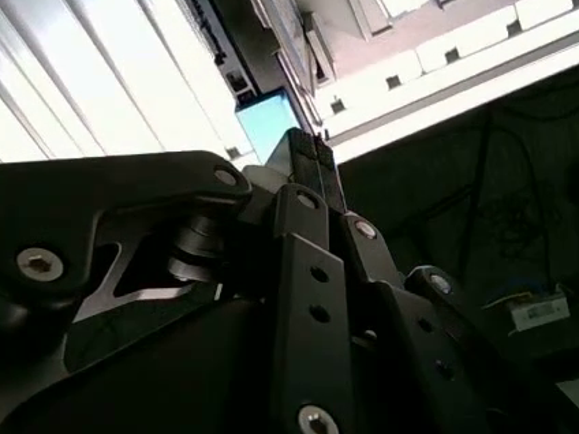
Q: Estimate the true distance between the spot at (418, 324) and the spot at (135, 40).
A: I get 30.2 cm.
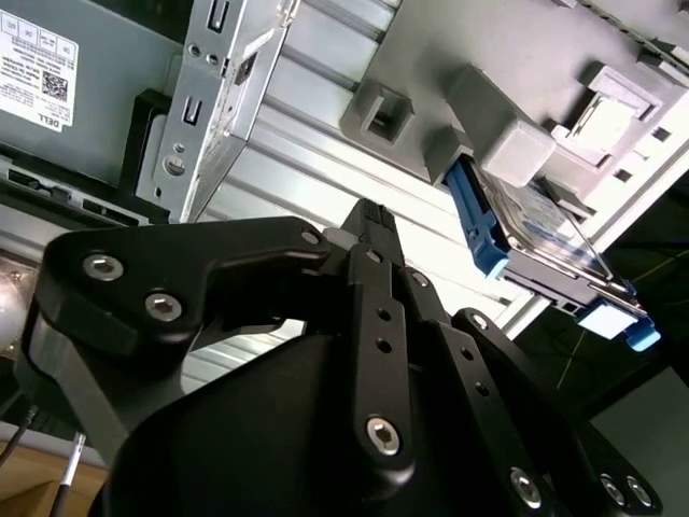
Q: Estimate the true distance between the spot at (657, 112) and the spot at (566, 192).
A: I get 8.4 cm.
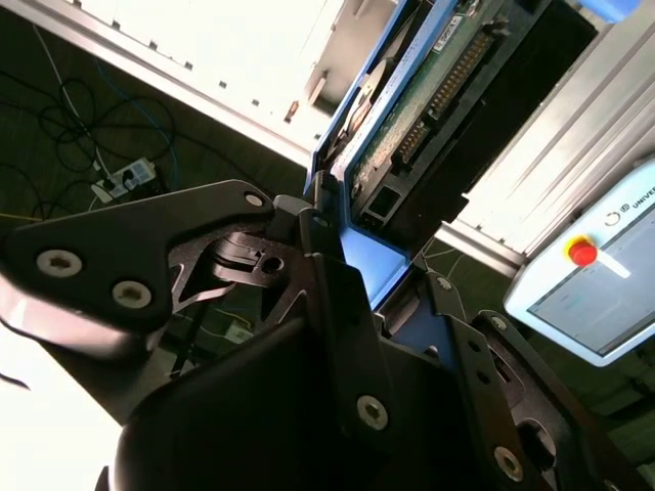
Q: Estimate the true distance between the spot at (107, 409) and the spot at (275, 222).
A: I get 6.6 cm.
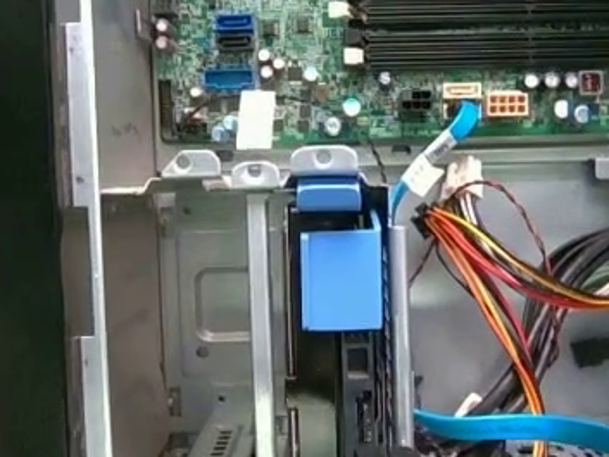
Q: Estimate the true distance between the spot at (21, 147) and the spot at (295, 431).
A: I get 10.1 cm.
